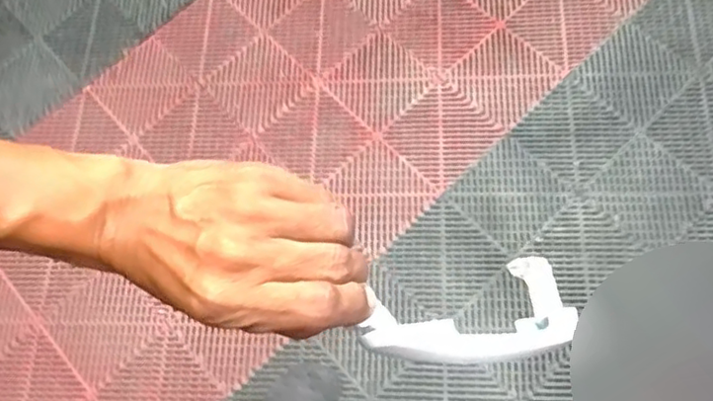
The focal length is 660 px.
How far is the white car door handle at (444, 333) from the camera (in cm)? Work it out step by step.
Endpoints: (364, 345), (574, 306)
Real span ≈ 12.7 cm
Span in the image = √((574 - 364)² + (345 - 306)²) = 214 px
Distance = focal length × real span / span in the image = 660 × 12.7 / 214 = 39.2 cm
